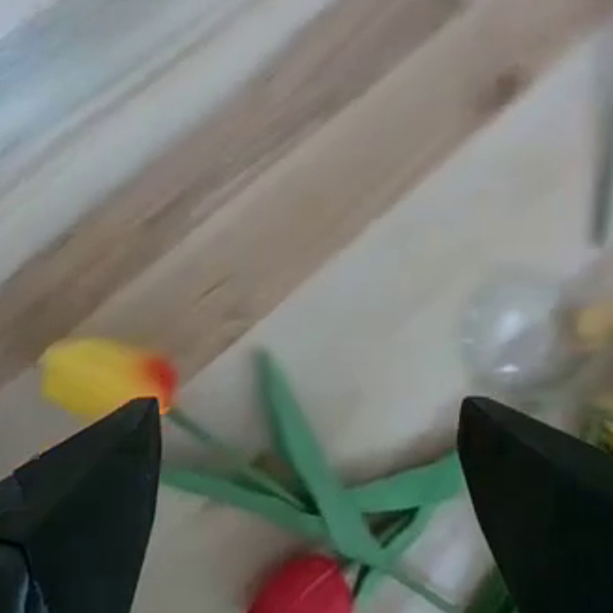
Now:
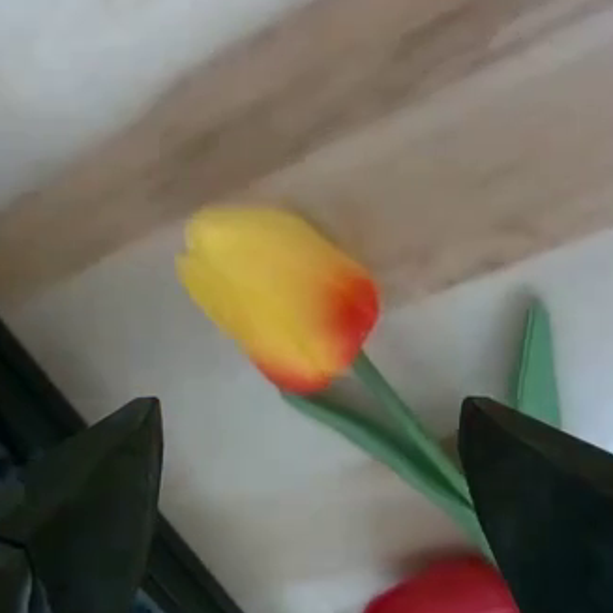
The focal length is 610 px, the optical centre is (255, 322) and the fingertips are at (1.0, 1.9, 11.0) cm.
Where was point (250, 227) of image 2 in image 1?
[87, 343]
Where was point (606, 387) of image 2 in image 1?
[323, 399]
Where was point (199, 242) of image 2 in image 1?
[55, 362]
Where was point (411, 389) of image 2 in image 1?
[217, 429]
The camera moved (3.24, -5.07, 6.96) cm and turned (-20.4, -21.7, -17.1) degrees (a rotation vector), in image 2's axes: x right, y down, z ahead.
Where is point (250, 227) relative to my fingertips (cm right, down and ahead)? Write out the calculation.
Match in image 1: (87, 343)
Lens distortion: small
With the camera's turn undone = (87, 343) rotated by (20.4, 21.7, 17.1) degrees = (354, 104)
Disparity in y = 104 − 227 = -123 px
Pixels from centre = 104 − 322 = -218 px
Depth = (focal length × move down − pixels from centre × move ahead) / disparity = (610 × (-5.07) − (-218) × 6.96) / (-123) = (-3092.7 − (-1517.28)) / (-123) = -1575.42 / (-123) = 12.8 cm
Right of the camera = (x − centre x) × depth / focal length = (250 − 255) × 12.8 / 610 = -0.1 cm
Down from the camera = (y − centre y) × depth / focal length = (227 − 322) × 12.8 / 610 = -2.0 cm
Offset = (right, down, depth) − fingertips = (-0.1, -2.0, 12.8) − (1.0, 1.9, 11.0) = (-1.1, -3.9, 1.8) cm
Between the fingers? no
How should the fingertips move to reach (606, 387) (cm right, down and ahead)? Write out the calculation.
Match in image 1: (323, 399)
Lens distortion: small
With the camera's turn undone = (323, 399) rotated by (20.4, 21.7, 17.1) degrees = (586, 233)
Disparity in y = 233 − 387 = -154 px
Pixels from centre = 233 − 322 = -89 px
Depth = (focal length × move down − pixels from centre × move ahead) / disparity = (610 × (-5.07) − (-89) × 6.96) / (-154) = (-3092.7 − (-619.44)) / (-154) = -2473.26 / (-154) = 16.1 cm
Right of the camera = (x − centre x) × depth / focal length = (606 − 255) × 16.1 / 610 = 9.3 cm
Down from the camera = (y − centre y) × depth / focal length = (387 − 322) × 16.1 / 610 = 1.7 cm
Offset = (right, down, depth) − fingertips = (9.3, 1.7, 16.1) − (1.0, 1.9, 11.0) = (8.3, -0.2, 5.1) cm
Between the fingers? no
